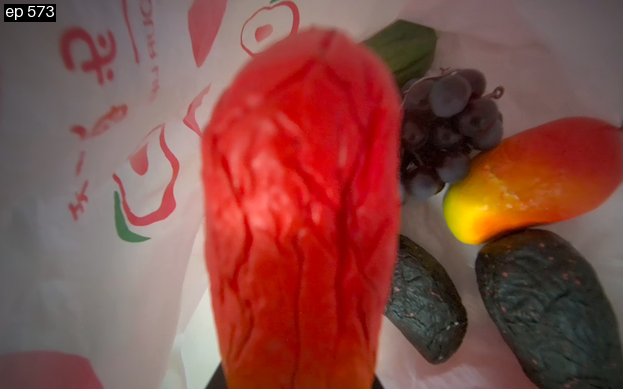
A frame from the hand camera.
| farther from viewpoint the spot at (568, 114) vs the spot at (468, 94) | The spot at (568, 114). |
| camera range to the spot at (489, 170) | 143 millimetres. |
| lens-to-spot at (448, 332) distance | 145 millimetres. |
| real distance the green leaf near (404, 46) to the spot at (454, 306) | 160 millimetres. |
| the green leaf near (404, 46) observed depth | 175 millimetres. |
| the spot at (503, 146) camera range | 145 millimetres. |
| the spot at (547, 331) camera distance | 124 millimetres. |
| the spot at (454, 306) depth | 148 millimetres. |
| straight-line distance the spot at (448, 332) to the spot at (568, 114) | 142 millimetres. |
